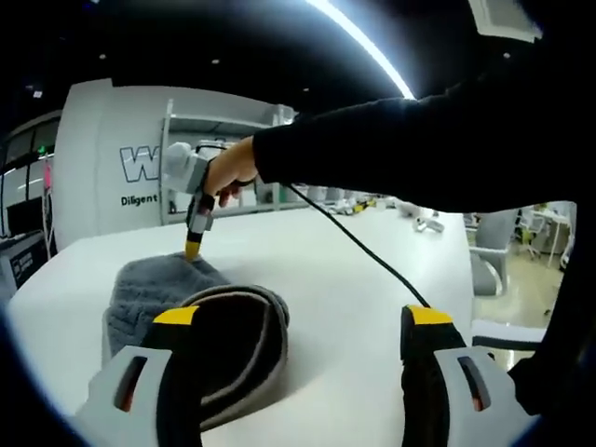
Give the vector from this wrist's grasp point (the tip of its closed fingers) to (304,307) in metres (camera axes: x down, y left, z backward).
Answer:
(0.058, -0.006, -0.111)

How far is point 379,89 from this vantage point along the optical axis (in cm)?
289.0

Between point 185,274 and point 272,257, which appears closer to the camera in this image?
point 185,274

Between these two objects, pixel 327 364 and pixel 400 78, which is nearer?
pixel 327 364

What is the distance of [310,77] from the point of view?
2559mm

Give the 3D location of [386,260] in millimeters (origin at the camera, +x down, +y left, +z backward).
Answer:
(80, -181, -388)

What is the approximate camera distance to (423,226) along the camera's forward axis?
642mm

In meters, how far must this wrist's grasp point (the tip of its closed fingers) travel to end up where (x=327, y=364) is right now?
0.078

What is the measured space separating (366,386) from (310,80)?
11.597 feet

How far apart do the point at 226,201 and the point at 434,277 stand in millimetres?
394

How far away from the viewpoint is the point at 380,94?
9.993ft

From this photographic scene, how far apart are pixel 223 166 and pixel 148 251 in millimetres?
388

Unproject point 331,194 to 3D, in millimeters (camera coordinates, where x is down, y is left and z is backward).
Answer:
(-563, -591, -3910)

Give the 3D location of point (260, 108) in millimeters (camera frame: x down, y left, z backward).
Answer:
(-2002, 724, -3032)

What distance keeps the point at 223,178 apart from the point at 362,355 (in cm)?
28.9

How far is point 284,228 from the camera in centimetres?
75.1

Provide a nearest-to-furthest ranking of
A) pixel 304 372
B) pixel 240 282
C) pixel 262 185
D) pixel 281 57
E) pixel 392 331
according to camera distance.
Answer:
pixel 304 372 → pixel 392 331 → pixel 240 282 → pixel 281 57 → pixel 262 185

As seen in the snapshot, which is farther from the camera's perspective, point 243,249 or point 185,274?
point 243,249

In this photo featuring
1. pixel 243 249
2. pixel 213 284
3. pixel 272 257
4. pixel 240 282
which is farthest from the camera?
pixel 243 249

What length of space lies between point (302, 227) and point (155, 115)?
271.4cm

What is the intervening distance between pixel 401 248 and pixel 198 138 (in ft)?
9.354

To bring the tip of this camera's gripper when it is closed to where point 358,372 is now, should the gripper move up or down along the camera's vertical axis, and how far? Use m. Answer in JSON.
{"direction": "down", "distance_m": 0.074}

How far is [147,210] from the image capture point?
201.3 centimetres

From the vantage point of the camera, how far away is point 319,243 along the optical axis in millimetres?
534

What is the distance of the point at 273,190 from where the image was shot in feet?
9.065

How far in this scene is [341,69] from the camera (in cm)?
233.9

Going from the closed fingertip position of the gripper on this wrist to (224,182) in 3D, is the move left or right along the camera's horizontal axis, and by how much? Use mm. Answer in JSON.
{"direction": "left", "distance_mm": 115}
